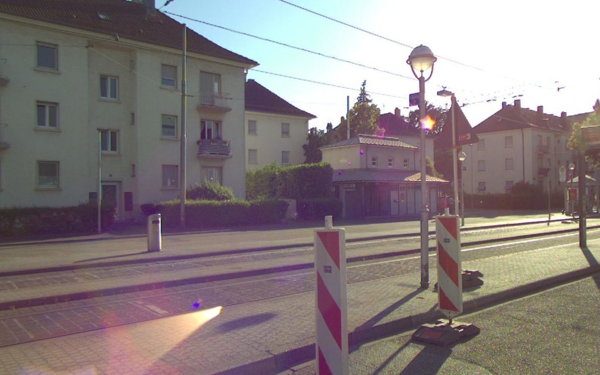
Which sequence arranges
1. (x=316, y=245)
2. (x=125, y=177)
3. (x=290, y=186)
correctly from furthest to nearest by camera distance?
(x=290, y=186) > (x=125, y=177) > (x=316, y=245)

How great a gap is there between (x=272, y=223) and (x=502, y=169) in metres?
46.5

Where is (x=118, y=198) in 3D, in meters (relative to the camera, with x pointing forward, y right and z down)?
(26.96, -10.30, 0.57)

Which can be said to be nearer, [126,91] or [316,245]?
[316,245]

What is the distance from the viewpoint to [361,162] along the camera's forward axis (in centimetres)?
3535

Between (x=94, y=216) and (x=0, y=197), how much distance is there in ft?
16.5

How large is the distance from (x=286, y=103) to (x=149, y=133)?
26.3 meters

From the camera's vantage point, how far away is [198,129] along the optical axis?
29.2 metres

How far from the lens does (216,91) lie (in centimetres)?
3023

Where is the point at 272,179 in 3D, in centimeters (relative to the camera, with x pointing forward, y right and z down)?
(3496, -204, -59)

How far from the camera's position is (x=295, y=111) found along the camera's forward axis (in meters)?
51.0

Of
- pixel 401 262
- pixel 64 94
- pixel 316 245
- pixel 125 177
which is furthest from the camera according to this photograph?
pixel 125 177

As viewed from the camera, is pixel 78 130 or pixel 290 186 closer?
pixel 78 130

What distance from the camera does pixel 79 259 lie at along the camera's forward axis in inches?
465

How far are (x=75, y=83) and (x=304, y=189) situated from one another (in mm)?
14970

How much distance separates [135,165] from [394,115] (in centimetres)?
5754

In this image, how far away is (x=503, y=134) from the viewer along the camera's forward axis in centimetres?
6245

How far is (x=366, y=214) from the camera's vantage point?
33386 millimetres

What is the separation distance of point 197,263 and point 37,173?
53.7ft

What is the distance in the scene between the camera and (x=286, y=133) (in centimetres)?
5088

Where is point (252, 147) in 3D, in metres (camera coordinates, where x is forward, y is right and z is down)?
(48.45, -4.90, -4.01)

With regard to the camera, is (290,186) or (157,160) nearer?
(157,160)

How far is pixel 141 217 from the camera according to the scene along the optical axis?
26.9 metres
